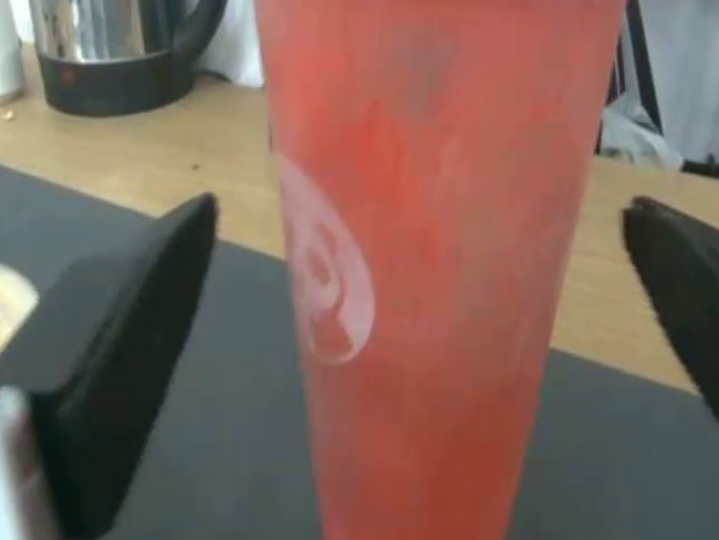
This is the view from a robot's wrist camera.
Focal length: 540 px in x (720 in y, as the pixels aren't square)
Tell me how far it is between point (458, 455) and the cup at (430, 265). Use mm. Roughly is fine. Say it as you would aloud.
Forty-three millimetres
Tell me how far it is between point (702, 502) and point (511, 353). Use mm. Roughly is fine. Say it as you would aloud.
One hundred seventy-six millimetres
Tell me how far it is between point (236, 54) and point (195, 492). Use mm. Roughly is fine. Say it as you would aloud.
Four hundred sixty-seven millimetres
